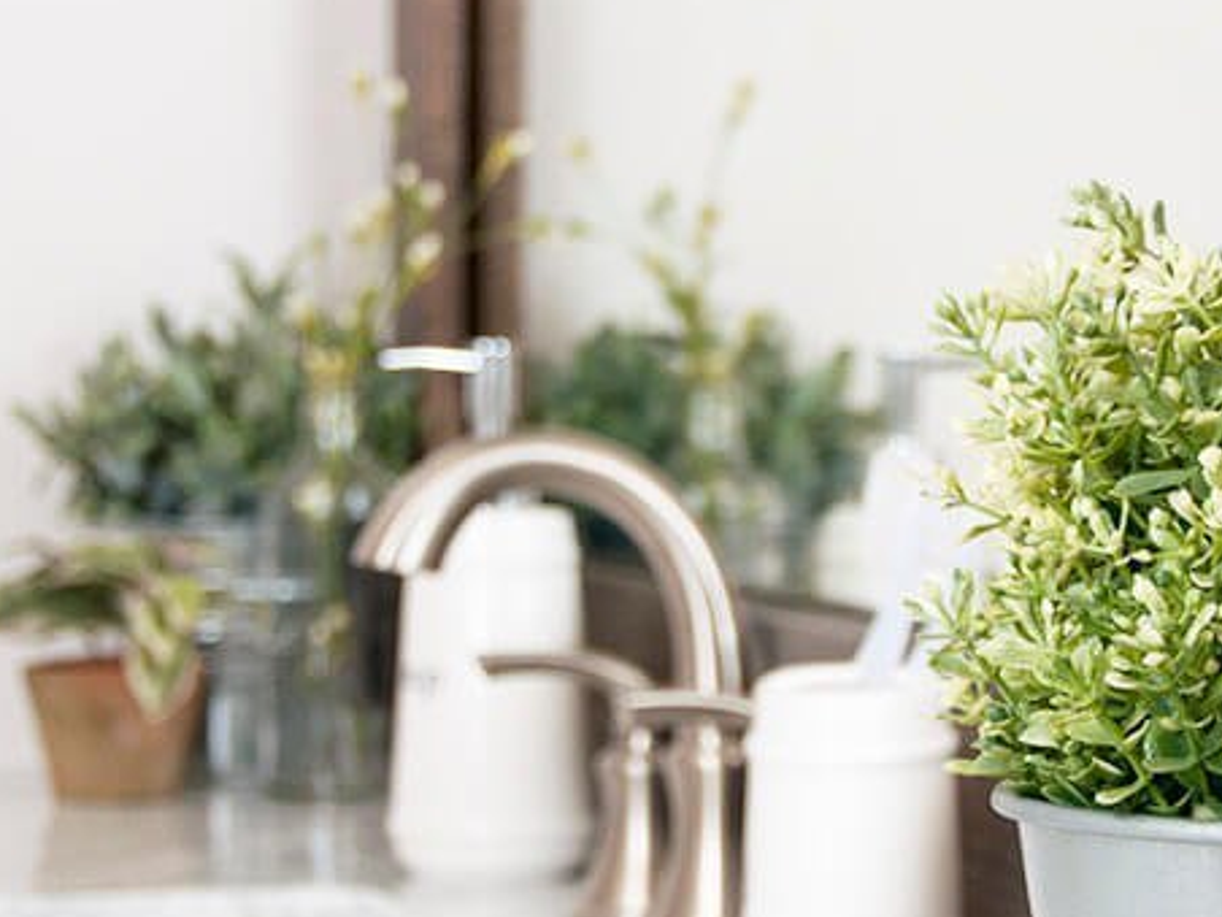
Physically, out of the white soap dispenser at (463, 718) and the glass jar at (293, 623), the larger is the white soap dispenser.
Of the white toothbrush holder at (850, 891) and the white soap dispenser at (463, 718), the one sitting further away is the white soap dispenser.
